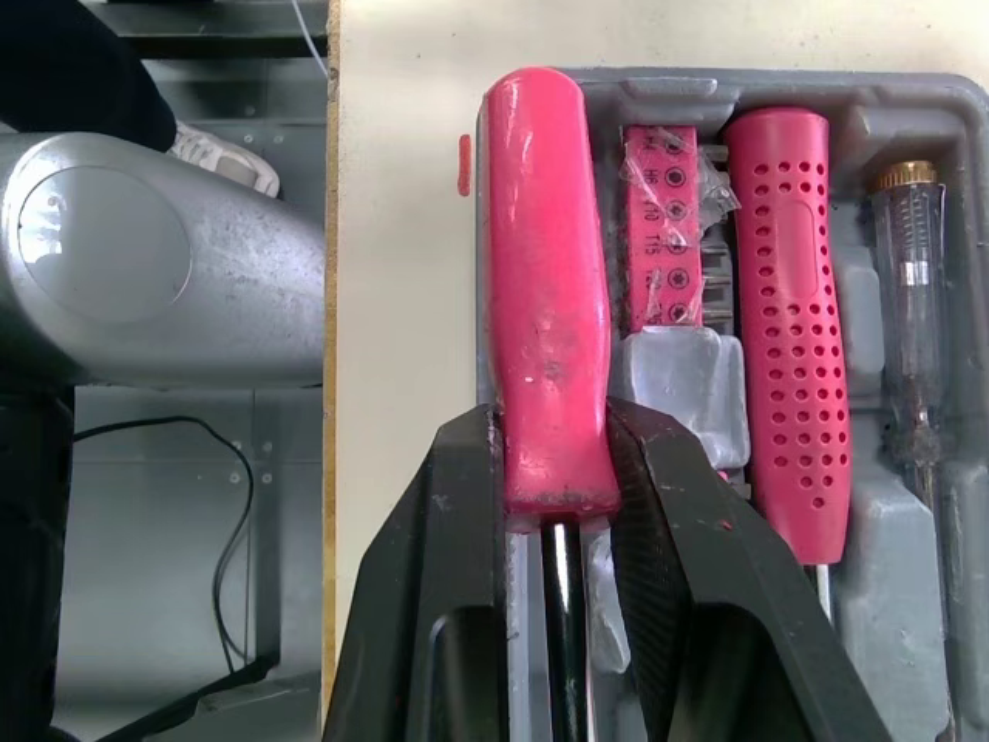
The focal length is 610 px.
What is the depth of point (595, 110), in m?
0.138
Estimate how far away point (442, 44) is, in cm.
15.7
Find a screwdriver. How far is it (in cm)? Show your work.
Location: (547, 320)
Edges: (501, 409), (605, 400)
Apparent span = √((605 - 501)² + (409 - 400)²) = 104 px
Actual span ≈ 1.6 cm
Depth = focal length × actual span / apparent span = 610 × 1.6 / 104 = 9.4 cm
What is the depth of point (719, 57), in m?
0.156
